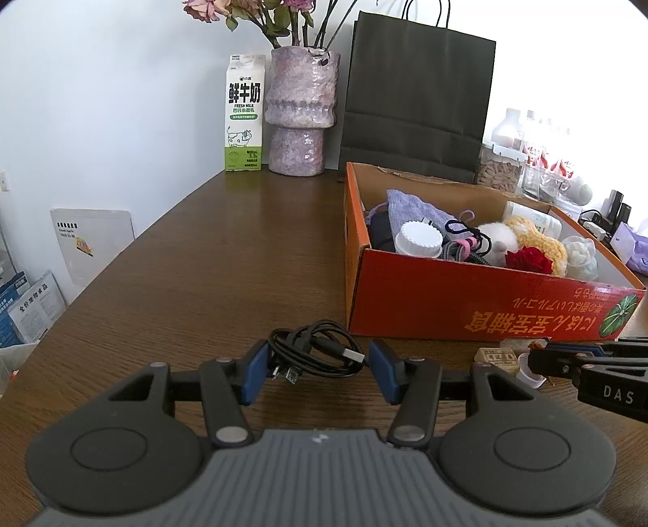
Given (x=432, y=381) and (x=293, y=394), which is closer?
(x=432, y=381)

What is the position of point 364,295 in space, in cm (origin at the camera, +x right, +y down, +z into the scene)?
(2.7, 1.5, 19.0)

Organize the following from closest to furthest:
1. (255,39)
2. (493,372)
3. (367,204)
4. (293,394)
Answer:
(493,372), (293,394), (367,204), (255,39)

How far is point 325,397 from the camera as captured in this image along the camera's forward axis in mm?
171

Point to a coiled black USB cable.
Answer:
(316, 348)

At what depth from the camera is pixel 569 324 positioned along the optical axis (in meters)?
0.198

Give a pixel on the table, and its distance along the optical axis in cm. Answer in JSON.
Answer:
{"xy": [227, 259], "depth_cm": 28.7}

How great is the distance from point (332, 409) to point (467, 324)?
4.49 inches

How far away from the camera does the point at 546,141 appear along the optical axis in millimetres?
493

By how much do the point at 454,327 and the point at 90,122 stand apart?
95.4cm

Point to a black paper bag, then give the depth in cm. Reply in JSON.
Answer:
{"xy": [417, 93], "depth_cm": 43.8}

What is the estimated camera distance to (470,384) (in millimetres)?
85

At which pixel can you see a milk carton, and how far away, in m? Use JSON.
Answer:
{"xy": [244, 118], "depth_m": 0.497}

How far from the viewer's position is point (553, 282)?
173 mm

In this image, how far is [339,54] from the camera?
1.570 ft

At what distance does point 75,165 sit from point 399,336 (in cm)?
99.5

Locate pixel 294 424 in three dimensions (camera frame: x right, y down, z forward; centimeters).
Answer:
(-1.5, 8.5, 15.3)

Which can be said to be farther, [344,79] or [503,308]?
[344,79]

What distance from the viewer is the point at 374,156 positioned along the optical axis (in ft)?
1.655

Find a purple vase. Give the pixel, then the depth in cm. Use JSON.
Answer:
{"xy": [301, 113], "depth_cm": 46.4}

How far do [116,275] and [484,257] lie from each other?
0.367 m

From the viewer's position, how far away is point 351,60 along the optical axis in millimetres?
421
